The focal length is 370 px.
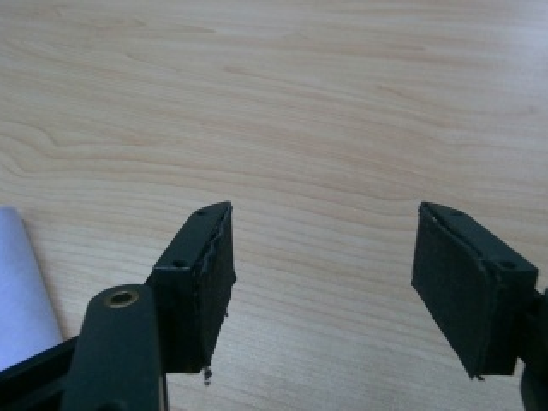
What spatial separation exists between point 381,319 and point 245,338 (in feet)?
0.183

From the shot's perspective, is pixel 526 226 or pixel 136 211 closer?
pixel 526 226

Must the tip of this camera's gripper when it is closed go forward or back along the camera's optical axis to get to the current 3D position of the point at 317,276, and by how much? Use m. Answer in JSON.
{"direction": "forward", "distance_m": 0.054}

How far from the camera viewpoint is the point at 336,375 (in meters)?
0.139

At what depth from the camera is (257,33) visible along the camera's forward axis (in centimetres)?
31.5

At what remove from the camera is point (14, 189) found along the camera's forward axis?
8.80 inches

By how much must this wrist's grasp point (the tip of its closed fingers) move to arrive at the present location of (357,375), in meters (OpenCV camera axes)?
(0.017, 0.057, 0.026)

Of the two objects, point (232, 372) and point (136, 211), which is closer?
point (232, 372)

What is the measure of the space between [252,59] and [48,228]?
0.605 ft

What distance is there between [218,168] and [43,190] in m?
0.101

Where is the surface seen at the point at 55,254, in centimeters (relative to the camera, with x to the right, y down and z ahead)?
(-10.8, 2.4, 19.0)

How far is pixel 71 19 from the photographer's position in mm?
367

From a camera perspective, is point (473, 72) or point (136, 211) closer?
point (136, 211)

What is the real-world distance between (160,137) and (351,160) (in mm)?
121

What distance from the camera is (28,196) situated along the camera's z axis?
218mm

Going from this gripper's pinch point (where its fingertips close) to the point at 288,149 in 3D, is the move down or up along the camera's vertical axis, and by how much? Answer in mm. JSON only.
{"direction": "up", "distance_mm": 39}

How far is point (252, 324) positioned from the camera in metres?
0.155

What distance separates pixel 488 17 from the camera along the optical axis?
0.296m

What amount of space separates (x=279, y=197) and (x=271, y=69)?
0.126 m

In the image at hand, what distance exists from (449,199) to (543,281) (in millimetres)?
55

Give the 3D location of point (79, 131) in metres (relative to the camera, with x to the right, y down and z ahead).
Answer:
(-0.129, -0.050, 0.253)

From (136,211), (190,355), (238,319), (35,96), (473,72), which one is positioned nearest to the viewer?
(190,355)

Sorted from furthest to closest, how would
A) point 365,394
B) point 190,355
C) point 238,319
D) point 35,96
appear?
point 35,96, point 238,319, point 365,394, point 190,355

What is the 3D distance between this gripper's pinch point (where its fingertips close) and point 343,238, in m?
0.068

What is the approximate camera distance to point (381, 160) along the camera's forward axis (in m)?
0.207

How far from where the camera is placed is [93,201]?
0.689 feet

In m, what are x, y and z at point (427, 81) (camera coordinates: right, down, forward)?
(0.105, -0.085, 0.249)
